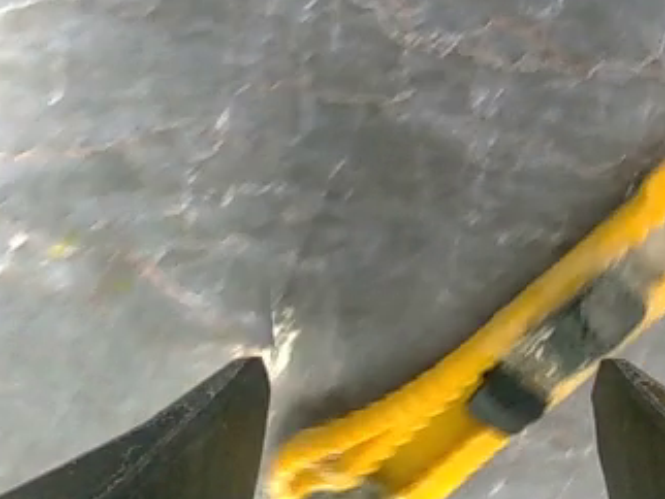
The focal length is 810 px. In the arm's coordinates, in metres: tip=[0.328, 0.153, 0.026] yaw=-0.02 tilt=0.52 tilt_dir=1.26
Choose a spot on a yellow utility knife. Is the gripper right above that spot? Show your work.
Yellow utility knife: at (354, 477)
Going straight down, the gripper lands at: (416, 334)
Error right in the picture ≈ -0.014 m
Error up in the picture ≈ -0.026 m
Picture right, in the arm's axes = (cos(yaw), sin(yaw)) = (cos(-0.02), sin(-0.02)) = (1.000, -0.020)
Picture up, in the arm's axes = (-sin(yaw), cos(yaw)) = (0.020, 1.000)
Move = error right × picture right + error up × picture up = -0.014 × (1.000, -0.020) + (-0.026) × (0.020, 1.000) = (-0.015, -0.026) m
Target = tip + move = (0.328, 0.153) + (-0.015, -0.026) = (0.313, 0.127) m
Distance to move = √((-0.015)² + (-0.026)²) = 0.030 m
Lined up (within 0.02 m)? 0.030 ≥ 0.02, so no
